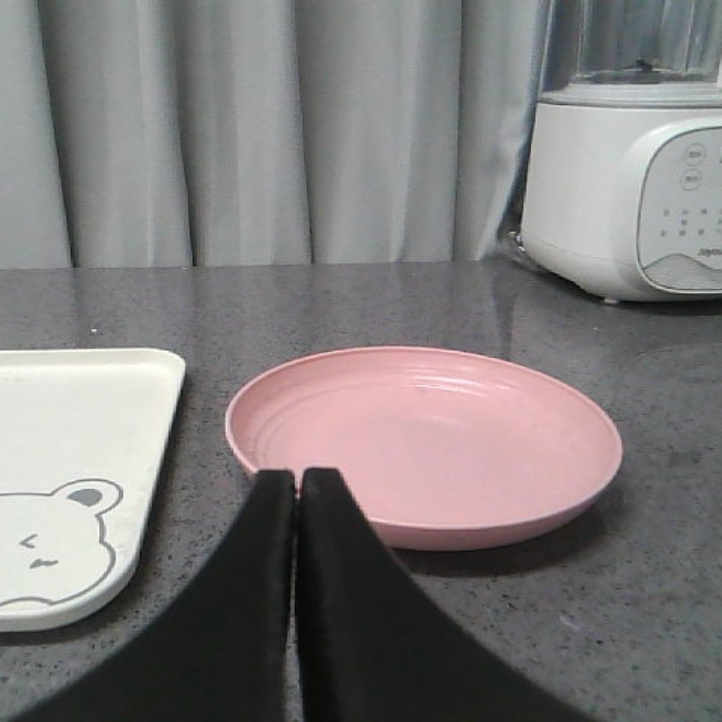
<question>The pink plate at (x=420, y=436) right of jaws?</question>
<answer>yep</answer>
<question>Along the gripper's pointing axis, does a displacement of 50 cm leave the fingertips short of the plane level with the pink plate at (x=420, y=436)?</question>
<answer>nope</answer>
